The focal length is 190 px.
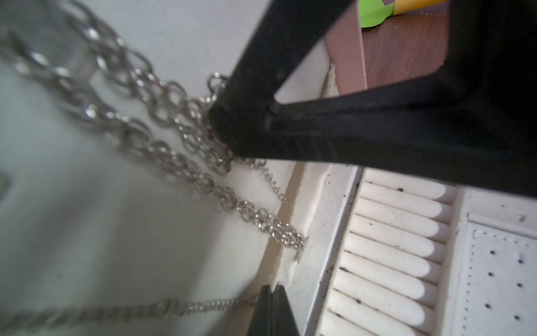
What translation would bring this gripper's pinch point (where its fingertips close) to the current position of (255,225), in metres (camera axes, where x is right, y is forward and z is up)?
(-0.007, 0.003, 0.027)

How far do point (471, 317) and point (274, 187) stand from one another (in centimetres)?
12.5

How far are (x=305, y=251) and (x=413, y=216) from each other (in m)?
0.079

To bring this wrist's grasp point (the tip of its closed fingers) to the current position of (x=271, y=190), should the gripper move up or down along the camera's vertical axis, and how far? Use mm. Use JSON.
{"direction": "up", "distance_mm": 43}

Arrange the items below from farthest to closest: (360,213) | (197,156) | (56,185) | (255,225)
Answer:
(360,213)
(255,225)
(197,156)
(56,185)

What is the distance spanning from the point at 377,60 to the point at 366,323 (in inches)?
11.66

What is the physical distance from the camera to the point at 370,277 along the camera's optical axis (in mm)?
126

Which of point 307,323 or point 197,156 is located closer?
point 197,156

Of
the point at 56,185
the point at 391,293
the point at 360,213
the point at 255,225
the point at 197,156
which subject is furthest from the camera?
the point at 360,213

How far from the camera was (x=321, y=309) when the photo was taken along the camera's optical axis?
125 millimetres

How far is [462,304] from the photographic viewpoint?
0.103 m

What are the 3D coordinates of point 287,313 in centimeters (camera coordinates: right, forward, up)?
(0.7, 7.2, -4.8)

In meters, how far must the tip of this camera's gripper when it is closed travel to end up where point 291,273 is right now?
0.031

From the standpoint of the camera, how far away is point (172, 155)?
0.199ft

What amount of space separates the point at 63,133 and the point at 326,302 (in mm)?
147

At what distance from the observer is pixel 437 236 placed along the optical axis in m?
0.121

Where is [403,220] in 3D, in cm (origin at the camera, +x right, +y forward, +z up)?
(9.5, 13.2, -2.8)

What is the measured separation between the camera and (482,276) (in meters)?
0.104

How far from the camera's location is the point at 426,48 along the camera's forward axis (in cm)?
25.2

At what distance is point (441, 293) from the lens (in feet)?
0.356

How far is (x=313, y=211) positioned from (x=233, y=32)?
4.17 inches

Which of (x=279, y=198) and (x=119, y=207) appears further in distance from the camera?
(x=279, y=198)

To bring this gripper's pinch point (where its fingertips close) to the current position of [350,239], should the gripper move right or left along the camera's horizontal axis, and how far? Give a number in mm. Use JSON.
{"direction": "right", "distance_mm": 58}

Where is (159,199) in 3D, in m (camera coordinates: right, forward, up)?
(-0.036, 0.061, -0.006)

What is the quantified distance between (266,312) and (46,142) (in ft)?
0.259

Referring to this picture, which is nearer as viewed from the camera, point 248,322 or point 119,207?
point 119,207

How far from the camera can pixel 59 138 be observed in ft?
0.134
